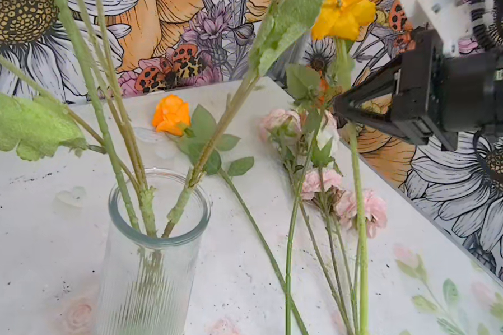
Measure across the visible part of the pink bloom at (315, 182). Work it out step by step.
Physical size ≈ 6.8 cm
Edges: (300, 188), (340, 174)
Size in pixels = √((340 - 300)² + (188 - 174)²) = 42 px
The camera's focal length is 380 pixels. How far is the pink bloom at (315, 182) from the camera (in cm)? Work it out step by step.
Depth = focal length × physical size / size in pixels = 380 × 6.8 / 42 = 61.5 cm
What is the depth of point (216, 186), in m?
0.575
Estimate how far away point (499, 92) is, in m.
0.268
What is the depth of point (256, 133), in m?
0.705
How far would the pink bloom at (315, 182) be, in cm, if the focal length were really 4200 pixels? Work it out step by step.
Depth = focal length × physical size / size in pixels = 4200 × 6.8 / 42 = 680.0 cm
